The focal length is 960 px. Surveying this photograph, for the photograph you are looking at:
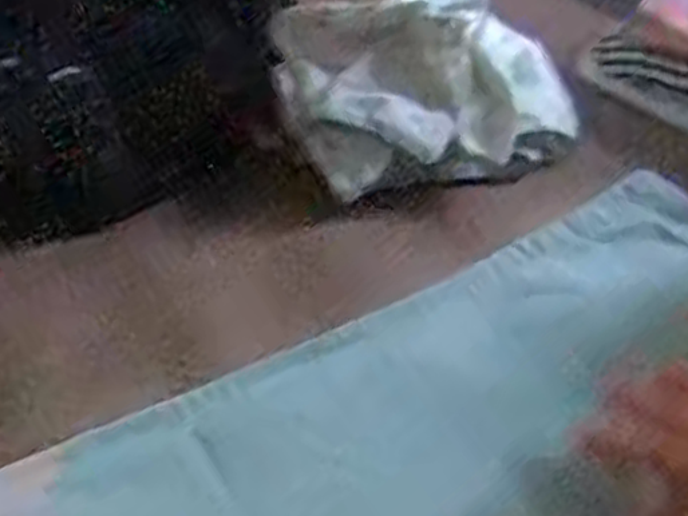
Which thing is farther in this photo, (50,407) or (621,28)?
(621,28)

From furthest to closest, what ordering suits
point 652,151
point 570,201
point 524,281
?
point 652,151 → point 570,201 → point 524,281

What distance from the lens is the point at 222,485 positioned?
52.1 centimetres

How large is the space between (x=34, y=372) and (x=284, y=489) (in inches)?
7.30

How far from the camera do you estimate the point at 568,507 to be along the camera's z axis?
0.485 meters

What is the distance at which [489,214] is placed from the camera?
2.329 ft

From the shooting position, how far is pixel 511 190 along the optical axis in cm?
70.9

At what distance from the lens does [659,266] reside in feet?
2.113

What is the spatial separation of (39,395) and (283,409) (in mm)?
151

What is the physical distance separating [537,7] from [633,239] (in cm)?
47.3

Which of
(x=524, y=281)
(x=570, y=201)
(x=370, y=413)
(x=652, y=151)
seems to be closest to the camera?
(x=370, y=413)

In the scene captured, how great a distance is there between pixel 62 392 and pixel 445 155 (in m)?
0.308

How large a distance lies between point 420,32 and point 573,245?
0.195m

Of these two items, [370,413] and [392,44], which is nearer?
[370,413]

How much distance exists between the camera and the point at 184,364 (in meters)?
0.616

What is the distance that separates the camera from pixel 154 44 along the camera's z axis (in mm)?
815

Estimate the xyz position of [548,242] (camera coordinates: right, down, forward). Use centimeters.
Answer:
(14.4, -1.1, 66.7)

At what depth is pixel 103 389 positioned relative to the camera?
23.38 inches

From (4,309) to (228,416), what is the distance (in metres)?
0.192

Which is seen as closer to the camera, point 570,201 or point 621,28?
point 570,201

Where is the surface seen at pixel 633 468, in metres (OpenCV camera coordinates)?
(0.147, 0.107, 0.476)

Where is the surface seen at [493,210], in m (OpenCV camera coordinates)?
(0.112, -0.036, 0.710)

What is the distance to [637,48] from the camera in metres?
0.804
